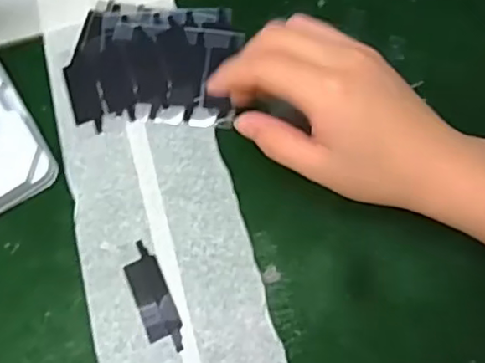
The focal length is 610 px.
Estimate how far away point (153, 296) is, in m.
0.32
